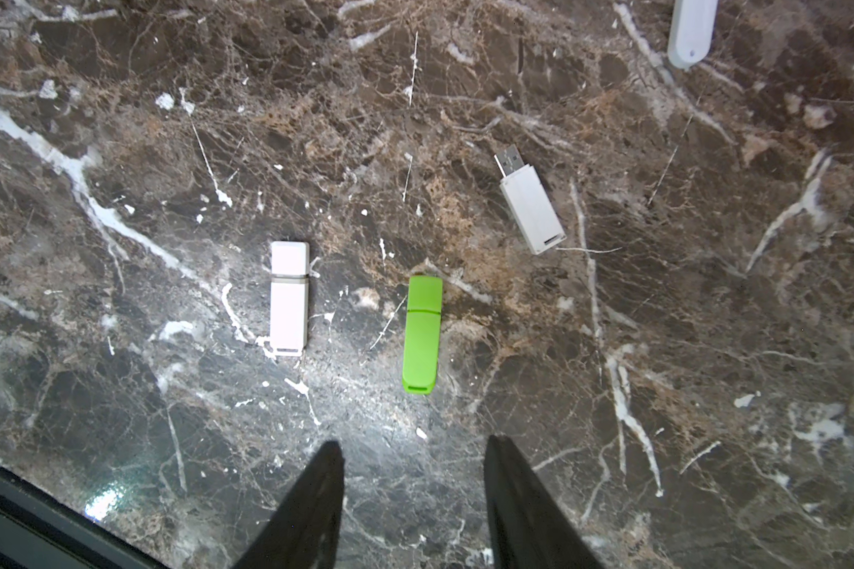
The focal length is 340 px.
From the camera's point of view, which way should the gripper move to get away from the bare-plugged usb drive located at (524, 192), left or right? Answer: left
A caption banner slides in from one edge of the photo. From which edge, bottom or top, must it come to cover the green USB drive located at (422, 331) before the bare-plugged usb drive located at (524, 192)? Answer: bottom
